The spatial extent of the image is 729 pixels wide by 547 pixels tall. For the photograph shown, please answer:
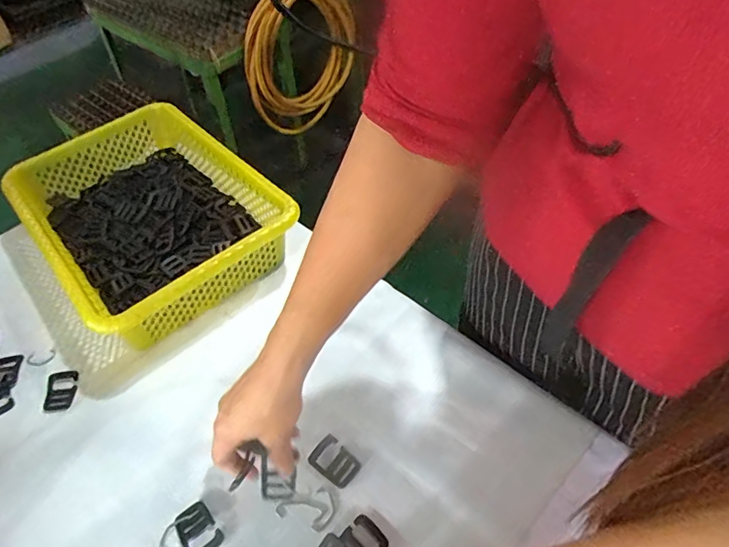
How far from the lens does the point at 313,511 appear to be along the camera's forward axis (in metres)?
0.43

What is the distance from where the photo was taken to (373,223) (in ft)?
1.12

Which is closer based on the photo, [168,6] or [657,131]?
[657,131]

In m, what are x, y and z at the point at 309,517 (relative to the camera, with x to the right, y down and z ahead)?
(-0.048, 0.209, 0.427)

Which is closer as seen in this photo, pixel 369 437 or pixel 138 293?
pixel 369 437

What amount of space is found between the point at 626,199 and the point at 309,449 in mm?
326

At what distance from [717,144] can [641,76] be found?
4.3 cm

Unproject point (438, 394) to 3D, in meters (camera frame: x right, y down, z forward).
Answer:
(0.072, 0.120, 0.508)

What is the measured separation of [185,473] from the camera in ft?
1.48

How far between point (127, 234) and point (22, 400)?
232 mm

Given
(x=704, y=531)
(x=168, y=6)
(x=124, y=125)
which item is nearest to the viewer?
(x=704, y=531)

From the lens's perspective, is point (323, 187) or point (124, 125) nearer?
point (124, 125)

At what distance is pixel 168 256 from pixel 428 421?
365mm

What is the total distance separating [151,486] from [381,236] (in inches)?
12.54

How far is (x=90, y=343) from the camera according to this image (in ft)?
1.80

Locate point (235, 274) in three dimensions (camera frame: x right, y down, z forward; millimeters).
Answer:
(-148, 1, 563)

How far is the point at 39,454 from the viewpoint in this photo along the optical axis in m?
0.47

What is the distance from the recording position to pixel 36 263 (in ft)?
2.07

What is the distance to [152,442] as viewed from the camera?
47.1 centimetres

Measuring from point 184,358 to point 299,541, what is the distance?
22.6 cm

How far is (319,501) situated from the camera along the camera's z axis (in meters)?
0.44

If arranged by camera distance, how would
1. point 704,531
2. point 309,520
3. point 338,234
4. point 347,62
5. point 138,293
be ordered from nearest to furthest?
point 704,531 → point 338,234 → point 309,520 → point 138,293 → point 347,62

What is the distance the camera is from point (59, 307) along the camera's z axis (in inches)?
23.03
